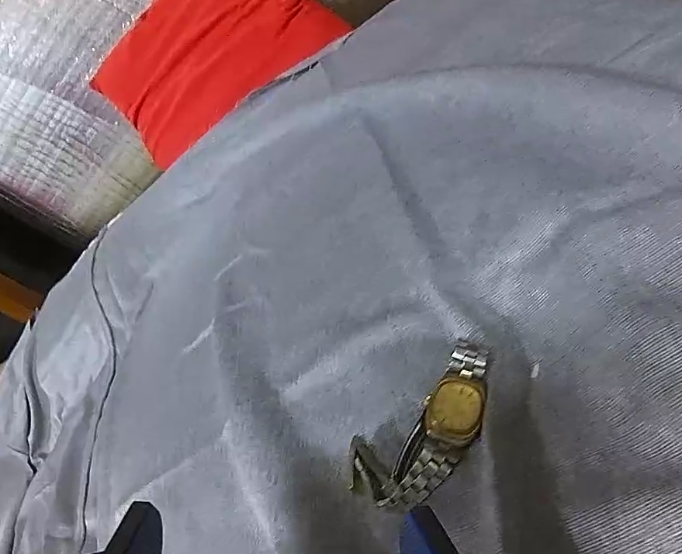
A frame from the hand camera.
In camera coordinates, the gold watch located at 437,433 has a depth of 18.3 centimeters.
The spot at pixel 222,214 is at a depth of 51.7 centimeters.
Of the spot at pixel 60,508 and the spot at pixel 1,313, the one nearer the lens is the spot at pixel 60,508.
The distance separating the spot at pixel 25,359 and the gold watch located at 437,433 is roughly 76.0 centimeters.
As for the spot at pixel 656,209 and the spot at pixel 134,161, the farther away is the spot at pixel 134,161.
From the lens, the spot at pixel 25,359 is about 68.0 centimeters away.
The spot at pixel 496,293 lies at roughly 21.0 centimeters from the camera.
